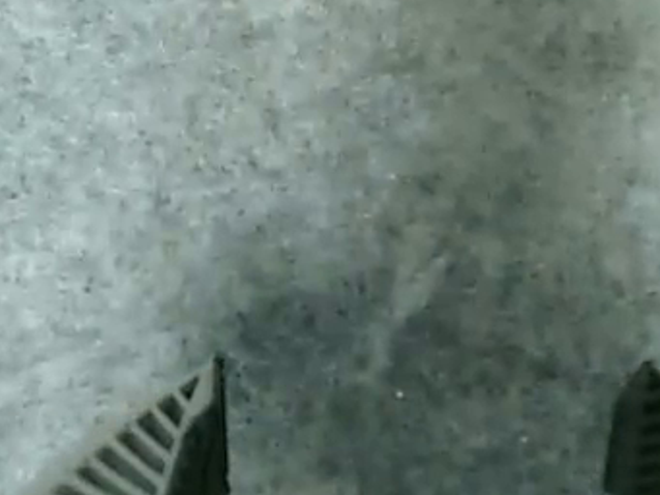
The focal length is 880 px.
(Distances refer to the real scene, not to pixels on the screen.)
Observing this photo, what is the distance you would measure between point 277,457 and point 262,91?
0.055 metres

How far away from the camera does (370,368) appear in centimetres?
13.2

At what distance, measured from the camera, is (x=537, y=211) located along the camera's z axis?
0.134m

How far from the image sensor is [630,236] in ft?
0.442

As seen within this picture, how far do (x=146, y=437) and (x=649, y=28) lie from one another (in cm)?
9.6

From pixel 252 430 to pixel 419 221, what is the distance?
40mm

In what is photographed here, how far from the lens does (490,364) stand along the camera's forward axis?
0.133 m

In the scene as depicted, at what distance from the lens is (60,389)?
0.130m

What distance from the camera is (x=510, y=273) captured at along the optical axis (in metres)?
0.134

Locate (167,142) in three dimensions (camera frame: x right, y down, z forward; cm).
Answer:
(-2.5, -1.6, 13.2)

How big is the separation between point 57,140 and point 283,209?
35 mm

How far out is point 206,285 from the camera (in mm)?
132

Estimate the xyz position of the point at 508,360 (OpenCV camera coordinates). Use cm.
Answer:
(2.7, 1.7, 13.3)

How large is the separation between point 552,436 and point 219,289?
0.177 ft

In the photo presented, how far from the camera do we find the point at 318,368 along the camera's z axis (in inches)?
5.20

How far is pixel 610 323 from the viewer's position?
13.4 centimetres

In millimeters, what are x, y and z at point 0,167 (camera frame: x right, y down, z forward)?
(-49, -12, 130)

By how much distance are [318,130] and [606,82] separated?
0.045 meters
